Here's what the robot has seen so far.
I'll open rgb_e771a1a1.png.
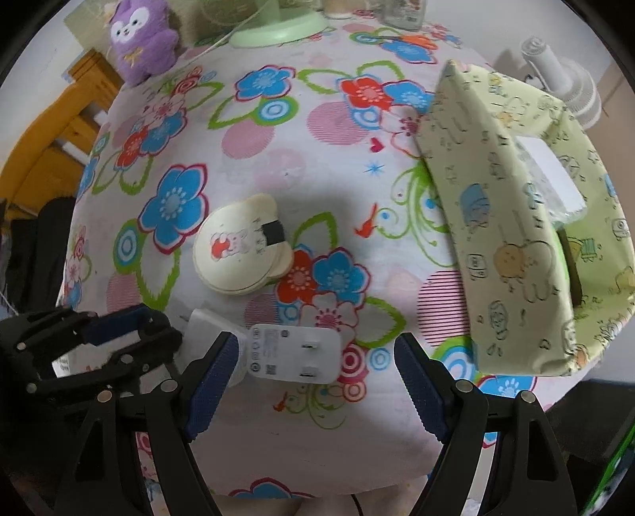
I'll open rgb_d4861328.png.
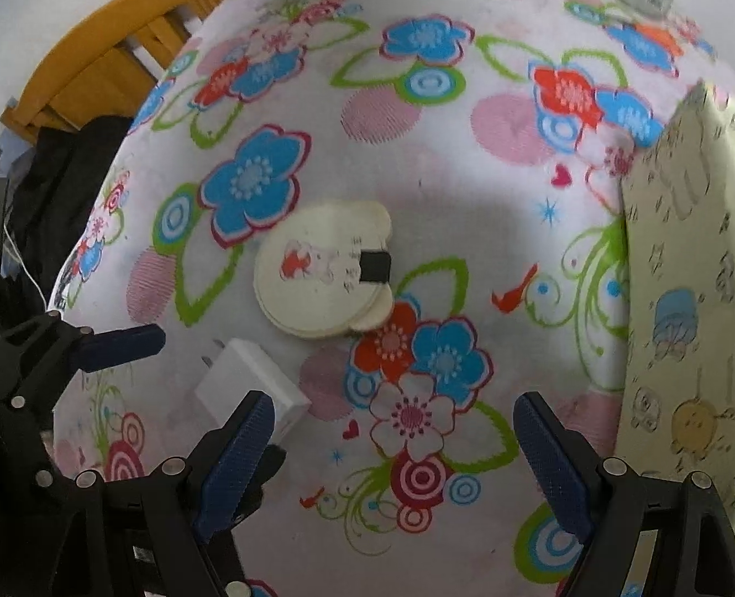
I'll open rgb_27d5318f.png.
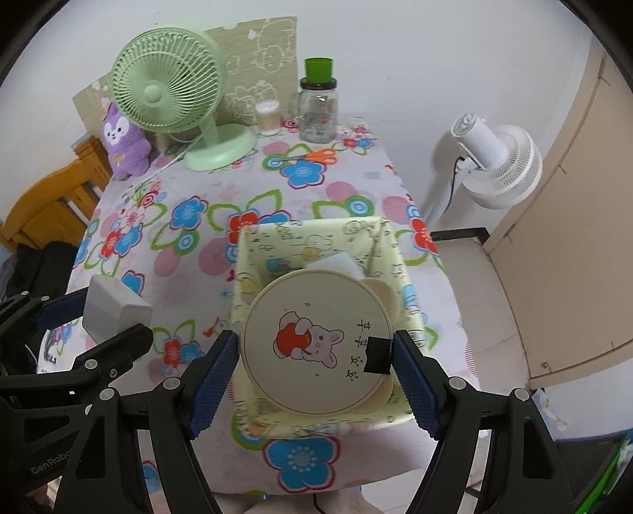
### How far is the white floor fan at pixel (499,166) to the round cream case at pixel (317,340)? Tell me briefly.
Roughly 688 millimeters.

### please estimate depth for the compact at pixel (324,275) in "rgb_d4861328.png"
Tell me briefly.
Approximately 170 millimeters.

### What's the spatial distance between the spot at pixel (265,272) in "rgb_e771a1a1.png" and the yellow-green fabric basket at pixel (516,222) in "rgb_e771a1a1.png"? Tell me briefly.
The distance is about 157 millimeters.

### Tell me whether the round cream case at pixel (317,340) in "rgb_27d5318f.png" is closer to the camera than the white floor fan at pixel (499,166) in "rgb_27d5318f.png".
yes

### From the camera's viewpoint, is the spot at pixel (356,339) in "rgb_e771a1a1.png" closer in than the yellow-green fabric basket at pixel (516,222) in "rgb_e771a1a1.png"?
no

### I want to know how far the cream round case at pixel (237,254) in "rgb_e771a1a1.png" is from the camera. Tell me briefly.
172 millimeters, roughly.

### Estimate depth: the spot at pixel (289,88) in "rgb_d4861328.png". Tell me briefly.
I'd estimate 227 millimeters.

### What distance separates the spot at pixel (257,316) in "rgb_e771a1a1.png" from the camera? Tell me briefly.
Roughly 170 millimeters.

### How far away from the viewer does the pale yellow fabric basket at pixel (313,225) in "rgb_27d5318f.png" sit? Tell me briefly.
Around 241 millimeters.

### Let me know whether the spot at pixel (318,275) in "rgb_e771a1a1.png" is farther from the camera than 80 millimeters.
yes

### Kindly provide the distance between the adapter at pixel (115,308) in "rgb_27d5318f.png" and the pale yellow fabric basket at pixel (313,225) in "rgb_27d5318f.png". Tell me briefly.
Roughly 190 millimeters in a straight line.

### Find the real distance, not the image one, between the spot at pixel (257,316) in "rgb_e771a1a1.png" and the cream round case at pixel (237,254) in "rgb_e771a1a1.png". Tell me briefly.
roughly 48 millimeters

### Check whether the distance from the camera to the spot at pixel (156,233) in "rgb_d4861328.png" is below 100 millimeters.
no

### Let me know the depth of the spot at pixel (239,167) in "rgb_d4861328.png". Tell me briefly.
That's 214 millimeters.

